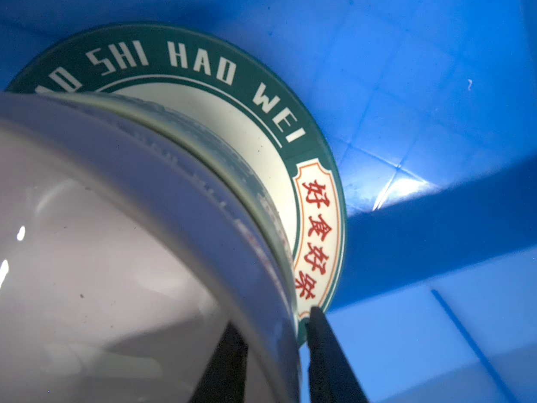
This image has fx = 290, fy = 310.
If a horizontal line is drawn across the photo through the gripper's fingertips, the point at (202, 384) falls below it.
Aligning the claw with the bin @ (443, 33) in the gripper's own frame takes 10.2 cm right and 7.2 cm up.
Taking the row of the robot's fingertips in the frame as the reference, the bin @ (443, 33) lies above it.
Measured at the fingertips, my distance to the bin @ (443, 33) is 17.4 cm.
